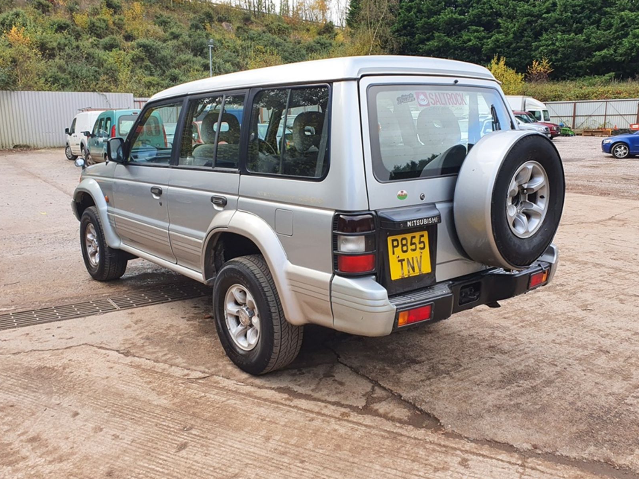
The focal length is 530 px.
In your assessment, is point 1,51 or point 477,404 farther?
point 1,51

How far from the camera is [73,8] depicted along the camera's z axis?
41.9 metres

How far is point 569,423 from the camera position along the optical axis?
3.10 meters

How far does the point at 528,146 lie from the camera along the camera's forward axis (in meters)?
3.09

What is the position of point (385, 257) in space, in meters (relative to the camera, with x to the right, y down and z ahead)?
(0.36, 0.10, 2.93)

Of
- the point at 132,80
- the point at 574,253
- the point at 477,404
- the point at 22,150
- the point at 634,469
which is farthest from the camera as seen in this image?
the point at 132,80

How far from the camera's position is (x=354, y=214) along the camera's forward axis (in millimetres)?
2855

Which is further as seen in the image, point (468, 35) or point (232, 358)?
point (468, 35)

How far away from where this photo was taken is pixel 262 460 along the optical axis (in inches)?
106

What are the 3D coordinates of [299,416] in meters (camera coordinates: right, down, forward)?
(-0.12, 1.05, 3.14)

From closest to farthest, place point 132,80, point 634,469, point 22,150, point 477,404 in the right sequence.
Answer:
point 634,469 → point 477,404 → point 22,150 → point 132,80

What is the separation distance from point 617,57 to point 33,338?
138 feet

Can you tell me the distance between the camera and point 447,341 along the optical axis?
426 cm

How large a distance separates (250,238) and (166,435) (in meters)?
1.28

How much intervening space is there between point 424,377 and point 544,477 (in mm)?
1125

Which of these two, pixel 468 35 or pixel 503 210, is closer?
pixel 503 210

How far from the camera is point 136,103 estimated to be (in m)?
30.5

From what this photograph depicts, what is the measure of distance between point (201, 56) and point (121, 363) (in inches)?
1635

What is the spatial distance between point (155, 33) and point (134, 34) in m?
2.50

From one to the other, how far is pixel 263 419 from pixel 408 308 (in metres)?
1.08

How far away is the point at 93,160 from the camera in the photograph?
16.0 meters

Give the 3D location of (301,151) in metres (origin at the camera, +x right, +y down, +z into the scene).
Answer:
(-0.11, -0.54, 3.21)

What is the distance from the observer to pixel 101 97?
93.2 ft
